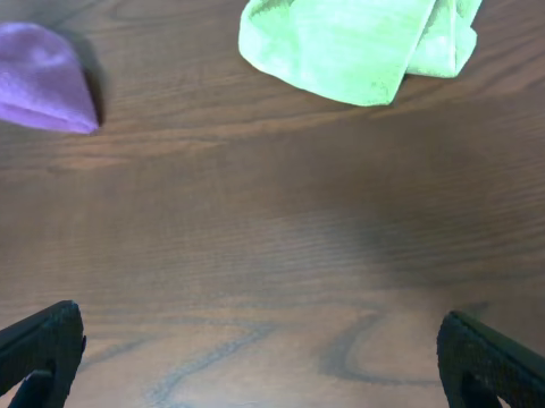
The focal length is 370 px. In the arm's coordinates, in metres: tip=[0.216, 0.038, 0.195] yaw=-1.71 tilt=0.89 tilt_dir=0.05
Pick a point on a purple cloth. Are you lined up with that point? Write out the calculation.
Purple cloth: at (1, 73)
Spot straight below the gripper: (319, 362)
Gap right in the picture ≈ -0.276 m
Gap up in the picture ≈ 0.248 m
Picture right, in the arm's axes = (cos(yaw), sin(yaw)) = (cos(-1.71), sin(-1.71)) = (-0.139, -0.990)
Picture up, in the arm's axes = (-sin(yaw), cos(yaw)) = (0.990, -0.139)
Move = gap right * picture right + gap up * picture up = -0.276 * (-0.139, -0.990) + 0.248 * (0.990, -0.139) = (0.284, 0.239) m
Goal = tip + move = (0.216, 0.038) + (0.284, 0.239) = (0.500, 0.277) m
Length of the move = sqrt(0.284^2 + 0.239^2) = 0.371 m
Lined up (within 0.02 m)? 0.371 >= 0.02, so no
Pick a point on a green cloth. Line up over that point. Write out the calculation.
Green cloth: at (342, 47)
Spot straight below the gripper: (319, 362)
Gap right in the picture ≈ 0.042 m
Gap up in the picture ≈ 0.284 m
Picture right, in the arm's axes = (cos(yaw), sin(yaw)) = (cos(-1.71), sin(-1.71)) = (-0.139, -0.990)
Picture up, in the arm's axes = (-sin(yaw), cos(yaw)) = (0.990, -0.139)
Move = gap right * picture right + gap up * picture up = 0.042 * (-0.139, -0.990) + 0.284 * (0.990, -0.139) = (0.275, -0.081) m
Goal = tip + move = (0.216, 0.038) + (0.275, -0.081) = (0.491, -0.043) m
Length of the move = sqrt(0.275^2 + (-0.081)^2) = 0.287 m
Already lined up (within 0.02 m)? 0.287 >= 0.02, so no
